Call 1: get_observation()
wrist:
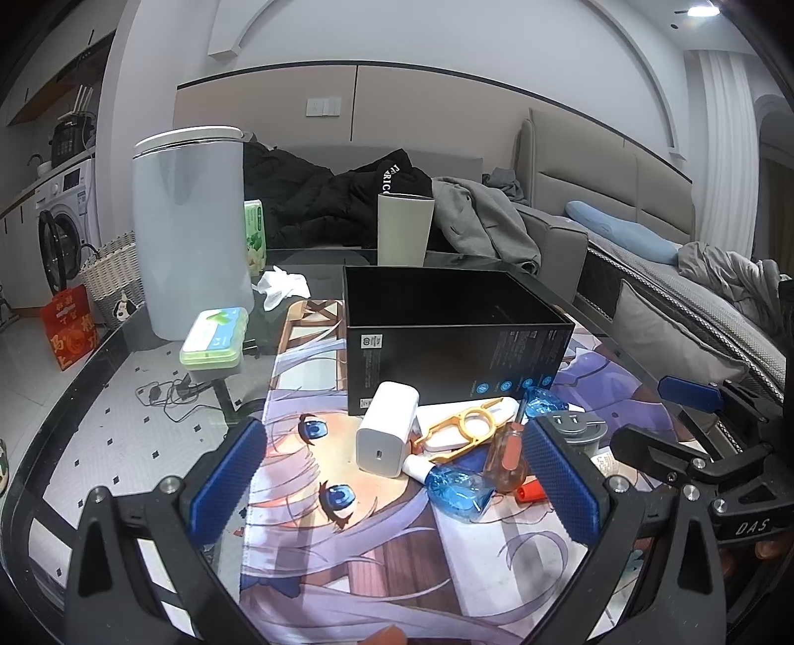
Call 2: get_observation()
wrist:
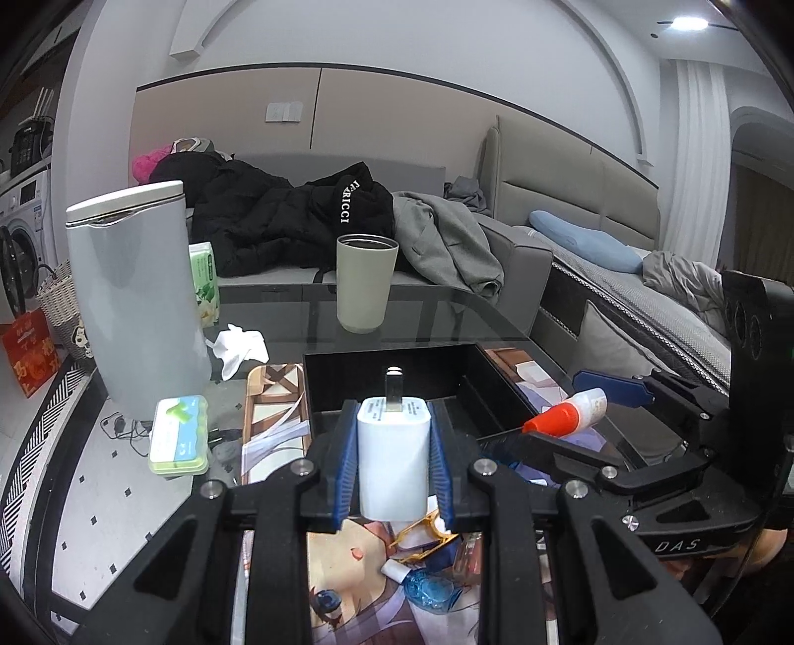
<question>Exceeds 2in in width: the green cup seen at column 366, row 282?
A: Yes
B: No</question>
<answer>A</answer>
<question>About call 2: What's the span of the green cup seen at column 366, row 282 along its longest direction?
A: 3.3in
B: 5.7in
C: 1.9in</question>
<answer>B</answer>
